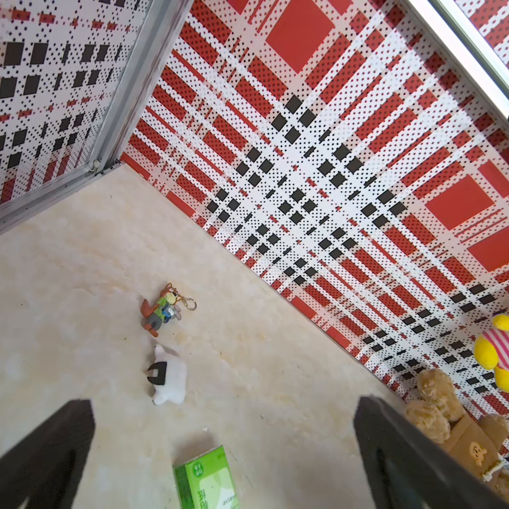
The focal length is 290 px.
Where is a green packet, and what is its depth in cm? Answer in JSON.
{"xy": [206, 488], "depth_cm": 28.4}
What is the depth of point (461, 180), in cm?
45.6
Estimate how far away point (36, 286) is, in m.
0.324
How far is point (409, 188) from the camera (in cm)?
48.4
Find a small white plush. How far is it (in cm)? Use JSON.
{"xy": [166, 370], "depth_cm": 33.3}
